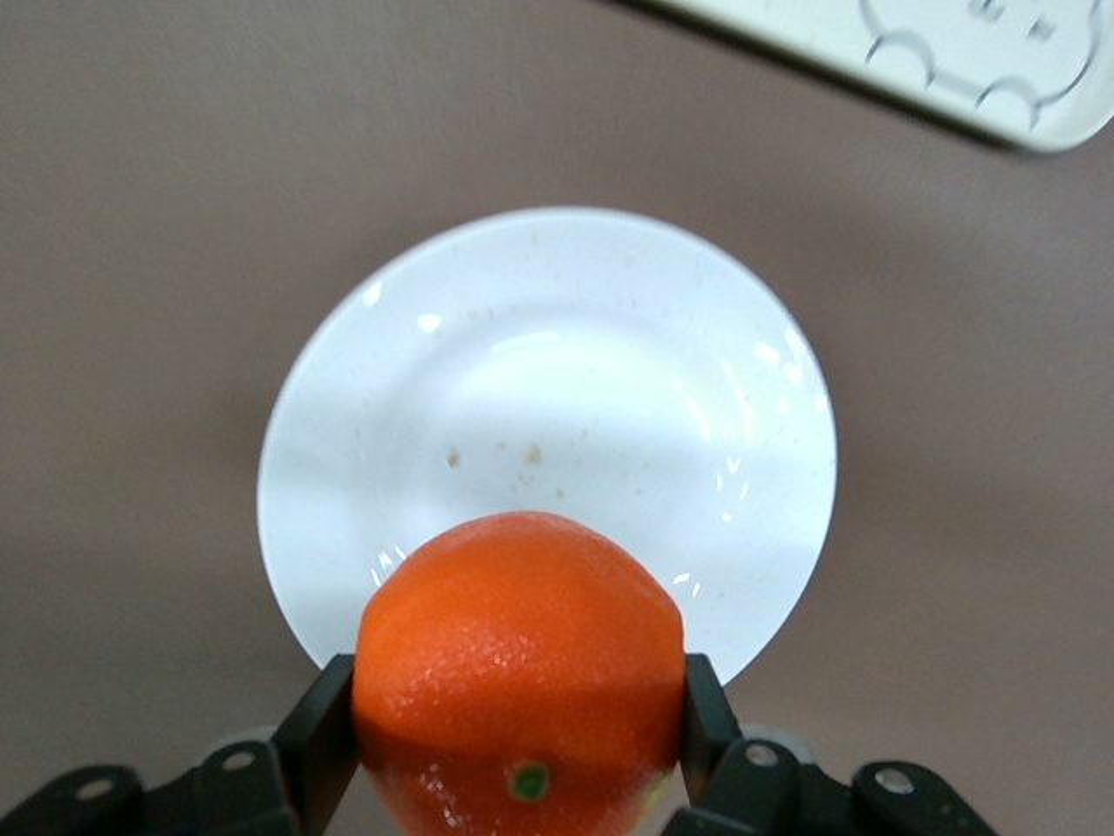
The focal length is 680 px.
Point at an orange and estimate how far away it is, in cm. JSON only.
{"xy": [519, 678], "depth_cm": 12.3}
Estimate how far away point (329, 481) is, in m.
0.251
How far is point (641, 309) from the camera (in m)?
0.256
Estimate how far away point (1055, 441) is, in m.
0.346
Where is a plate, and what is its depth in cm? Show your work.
Pixel: (589, 366)
Edges: (269, 428), (834, 452)
Apparent size = √((834 − 269)² + (452 − 428)²) = 566 px
Real size ≈ 21.6 cm
Depth = focal length × real size / apparent size = 680 × 21.6 / 566 = 26.0 cm
